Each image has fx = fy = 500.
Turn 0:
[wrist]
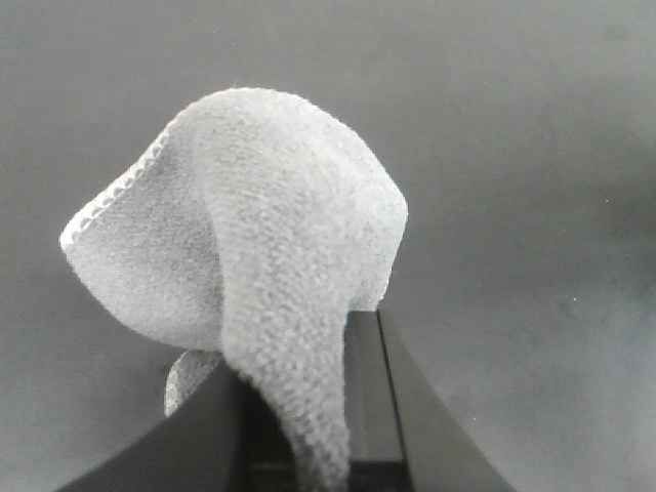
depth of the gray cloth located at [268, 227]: 0.095 meters
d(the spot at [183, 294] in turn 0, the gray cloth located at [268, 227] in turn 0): 0.047 meters
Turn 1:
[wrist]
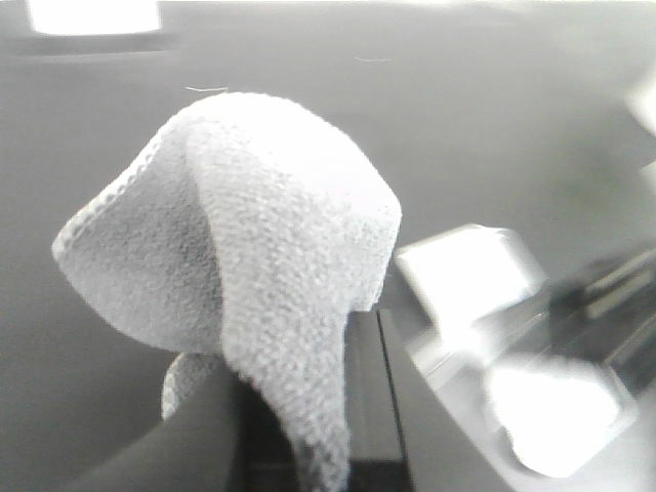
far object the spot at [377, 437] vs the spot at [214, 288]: the spot at [214, 288]
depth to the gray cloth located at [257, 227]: 0.090 meters
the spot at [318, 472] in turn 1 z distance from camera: 0.072 meters
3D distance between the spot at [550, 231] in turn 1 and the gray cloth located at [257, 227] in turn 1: 0.634 meters
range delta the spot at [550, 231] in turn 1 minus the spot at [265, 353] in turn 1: 0.564 meters
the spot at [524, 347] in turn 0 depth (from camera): 0.343 meters
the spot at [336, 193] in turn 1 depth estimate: 0.103 meters
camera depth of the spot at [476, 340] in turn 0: 0.336 meters
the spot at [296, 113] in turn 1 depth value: 0.111 meters
